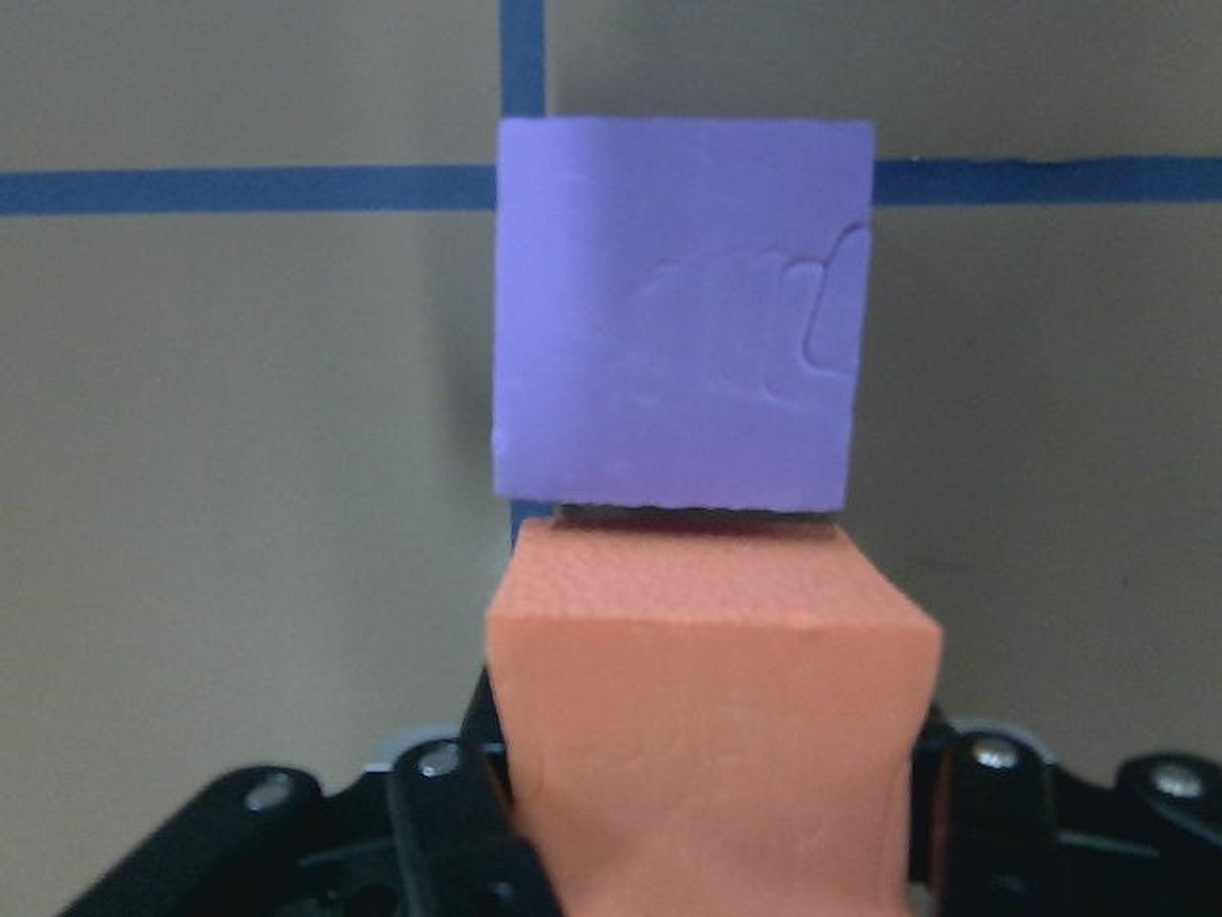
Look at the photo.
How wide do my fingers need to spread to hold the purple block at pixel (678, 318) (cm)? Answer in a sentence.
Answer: The span of the purple block at pixel (678, 318) from edge to edge is 5.8 cm.
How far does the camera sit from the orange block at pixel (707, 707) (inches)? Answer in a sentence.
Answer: From where the picture was taken, the orange block at pixel (707, 707) is about 4.6 in away.
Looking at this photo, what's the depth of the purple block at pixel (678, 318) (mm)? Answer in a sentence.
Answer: The camera is separated from the purple block at pixel (678, 318) by 140 mm.
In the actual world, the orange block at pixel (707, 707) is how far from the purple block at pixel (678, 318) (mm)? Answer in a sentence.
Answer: distance from the orange block at pixel (707, 707) to the purple block at pixel (678, 318) is roughly 59 mm
